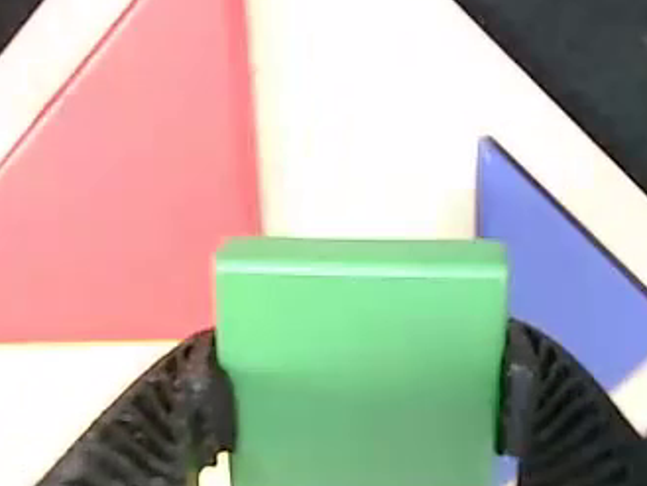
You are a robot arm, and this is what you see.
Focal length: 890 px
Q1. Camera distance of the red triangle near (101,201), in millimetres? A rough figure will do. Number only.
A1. 156

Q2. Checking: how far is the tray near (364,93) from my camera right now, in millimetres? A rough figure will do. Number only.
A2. 150

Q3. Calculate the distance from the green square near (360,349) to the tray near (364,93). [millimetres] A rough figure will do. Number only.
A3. 49

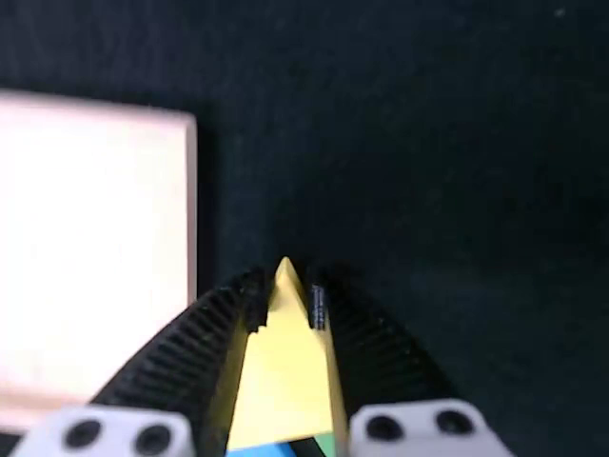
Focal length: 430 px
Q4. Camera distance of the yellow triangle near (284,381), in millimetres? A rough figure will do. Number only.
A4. 144

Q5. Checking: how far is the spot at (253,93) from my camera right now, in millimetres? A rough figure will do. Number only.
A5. 106

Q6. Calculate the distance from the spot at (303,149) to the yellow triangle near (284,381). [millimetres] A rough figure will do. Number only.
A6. 79

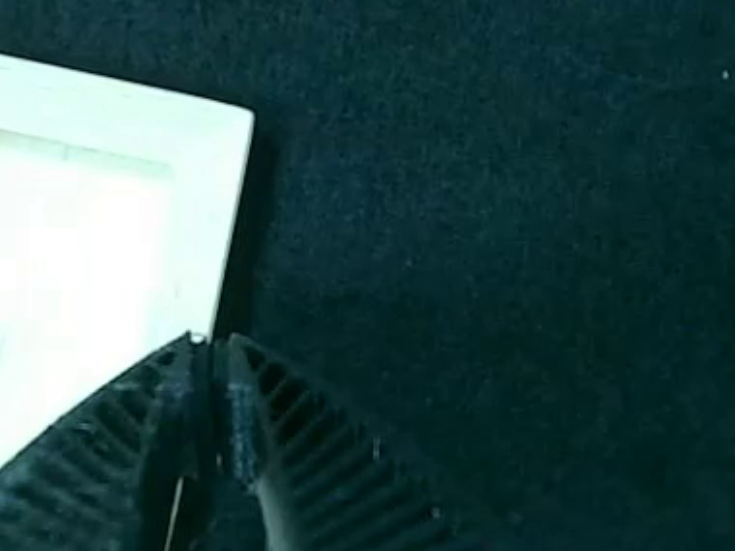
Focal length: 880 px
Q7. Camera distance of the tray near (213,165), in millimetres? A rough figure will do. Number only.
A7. 133

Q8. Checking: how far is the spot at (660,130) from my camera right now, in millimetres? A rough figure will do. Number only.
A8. 143

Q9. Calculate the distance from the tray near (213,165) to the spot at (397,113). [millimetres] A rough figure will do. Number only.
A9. 30

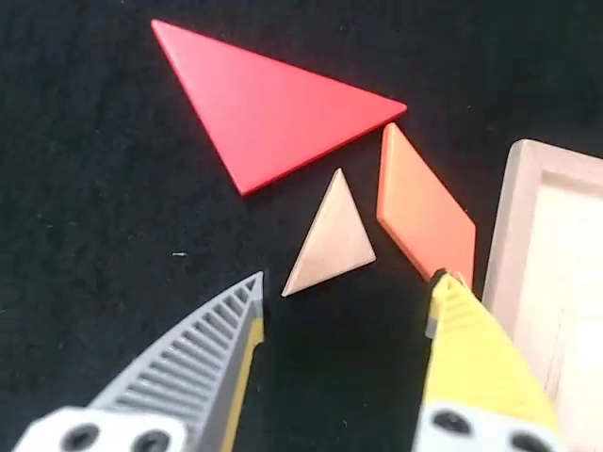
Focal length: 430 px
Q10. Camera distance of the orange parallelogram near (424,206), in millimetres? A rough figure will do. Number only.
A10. 159

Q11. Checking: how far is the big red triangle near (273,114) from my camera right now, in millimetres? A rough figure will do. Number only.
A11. 155

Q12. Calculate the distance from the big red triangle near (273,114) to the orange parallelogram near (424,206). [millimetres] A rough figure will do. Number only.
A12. 65

